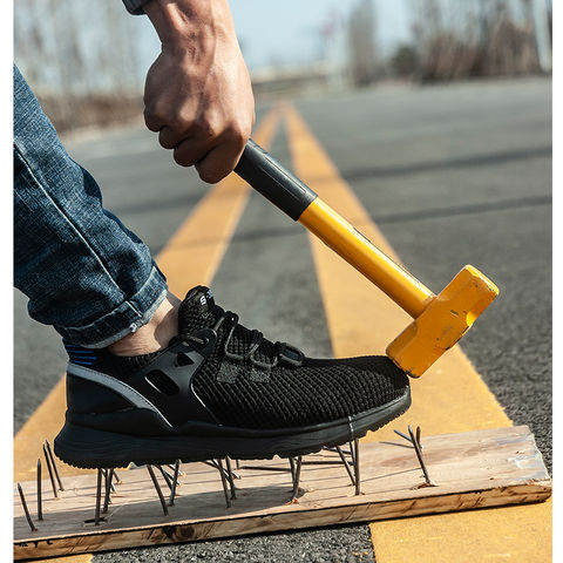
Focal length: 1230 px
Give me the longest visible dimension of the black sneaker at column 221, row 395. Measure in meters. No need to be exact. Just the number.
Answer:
0.29
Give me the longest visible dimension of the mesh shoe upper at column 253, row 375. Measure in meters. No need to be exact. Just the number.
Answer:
0.29
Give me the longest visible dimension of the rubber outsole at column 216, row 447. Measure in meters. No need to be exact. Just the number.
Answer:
0.30
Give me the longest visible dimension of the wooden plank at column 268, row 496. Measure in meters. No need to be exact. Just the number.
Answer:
0.44
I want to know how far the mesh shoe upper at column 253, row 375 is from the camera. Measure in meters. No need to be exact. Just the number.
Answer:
1.05
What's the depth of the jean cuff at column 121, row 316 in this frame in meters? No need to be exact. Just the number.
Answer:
1.01
